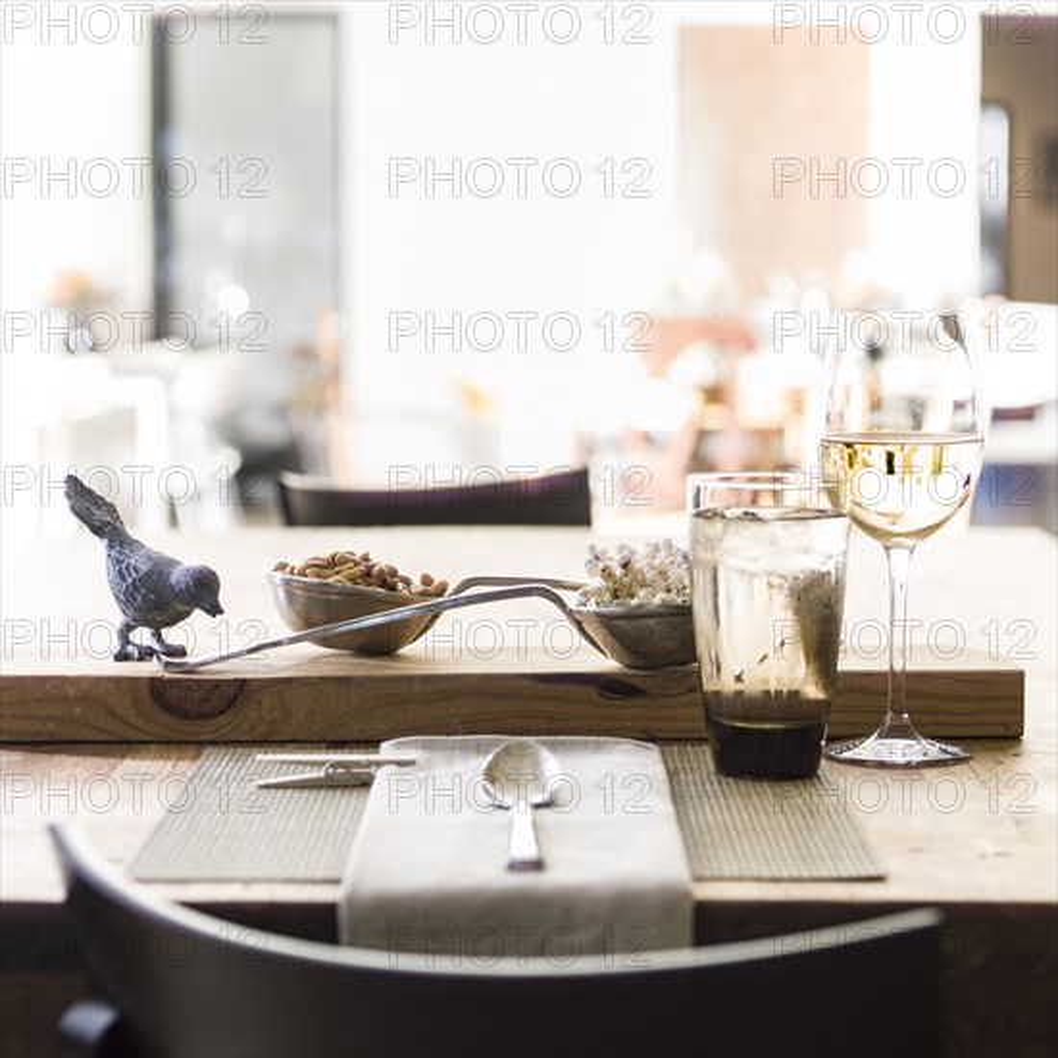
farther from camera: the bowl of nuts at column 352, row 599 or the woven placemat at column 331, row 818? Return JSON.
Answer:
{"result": "bowl of nuts"}
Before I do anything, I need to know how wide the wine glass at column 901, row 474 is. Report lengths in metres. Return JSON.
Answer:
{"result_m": 0.09}
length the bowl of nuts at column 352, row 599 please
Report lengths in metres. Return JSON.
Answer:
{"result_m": 0.11}
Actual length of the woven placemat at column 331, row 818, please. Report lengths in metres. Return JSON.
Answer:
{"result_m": 0.39}
